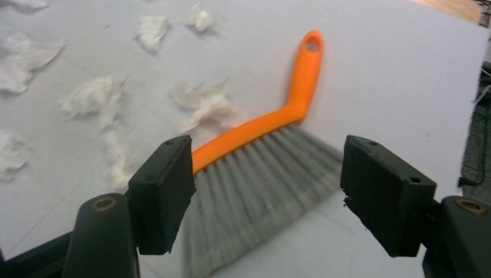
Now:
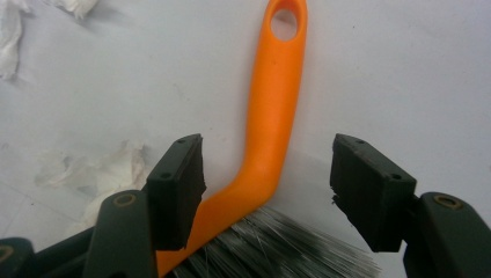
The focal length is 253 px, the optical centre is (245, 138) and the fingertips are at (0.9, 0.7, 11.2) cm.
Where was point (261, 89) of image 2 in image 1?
[298, 71]
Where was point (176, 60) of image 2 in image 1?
[249, 58]
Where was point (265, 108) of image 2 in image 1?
[300, 79]
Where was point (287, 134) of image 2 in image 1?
[311, 95]
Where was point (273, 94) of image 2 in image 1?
[305, 74]
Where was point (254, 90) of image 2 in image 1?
[294, 72]
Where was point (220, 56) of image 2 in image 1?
[274, 60]
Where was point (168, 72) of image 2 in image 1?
[244, 63]
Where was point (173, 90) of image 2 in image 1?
[246, 71]
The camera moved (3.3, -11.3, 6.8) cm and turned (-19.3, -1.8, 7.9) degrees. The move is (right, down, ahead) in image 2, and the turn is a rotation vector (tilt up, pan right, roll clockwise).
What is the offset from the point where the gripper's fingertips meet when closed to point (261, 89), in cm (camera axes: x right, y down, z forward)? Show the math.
In image 1: (298, 71)
Lens distortion: small
Without the rotation = (298, 71) rotated by (19.3, 1.8, -7.9) degrees = (298, -43)
Disparity in y = -43 - 89 = -132 px
Pixels from centre = -43 - 138 = -181 px
Depth = (focal length × move down - pixels from centre × move ahead) / disparity = (253 × (-11.3) - (-181) × 6.8) / (-132) = (-2858.9 - (-1230.8)) / (-132) = -1628.1 / (-132) = 12.3 cm
Right of the camera = (x - centre x) × depth / focal length = (261 - 245) × 12.3 / 253 = 0.8 cm
Down from the camera = (y - centre y) × depth / focal length = (89 - 138) × 12.3 / 253 = -2.4 cm
Offset = (right, down, depth) - fingertips = (0.8, -2.4, 12.3) - (0.9, 0.7, 11.2) = (-0.1, -3.1, 1.1) cm
Is that point where the fingertips would close? no
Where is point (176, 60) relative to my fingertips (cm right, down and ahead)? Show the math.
In image 1: (249, 58)
Lens distortion: small
Without the rotation = (249, 58) rotated by (19.3, 1.8, -7.9) degrees = (239, -52)
Disparity in y = -52 - 60 = -112 px
Pixels from centre = -52 - 138 = -190 px
Depth = (focal length × move down - pixels from centre × move ahead) / disparity = (253 × (-11.3) - (-190) × 6.8) / (-112) = (-2858.9 - (-1292)) / (-112) = -1566.9 / (-112) = 14.0 cm
Right of the camera = (x - centre x) × depth / focal length = (176 - 245) × 14.0 / 253 = -3.8 cm
Down from the camera = (y - centre y) × depth / focal length = (60 - 138) × 14.0 / 253 = -4.3 cm
Offset = (right, down, depth) - fingertips = (-3.8, -4.3, 14.0) - (0.9, 0.7, 11.2) = (-4.7, -5.0, 2.8) cm
Is that point where the fingertips would close? no
